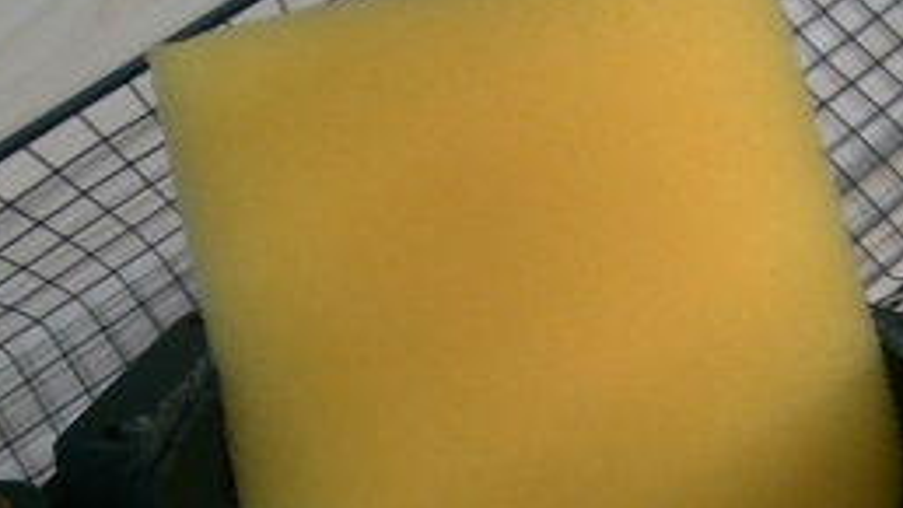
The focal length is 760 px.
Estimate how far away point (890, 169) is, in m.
0.24
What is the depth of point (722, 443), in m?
0.08
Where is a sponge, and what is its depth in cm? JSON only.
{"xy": [523, 331], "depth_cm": 7.6}
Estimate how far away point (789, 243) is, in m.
0.08
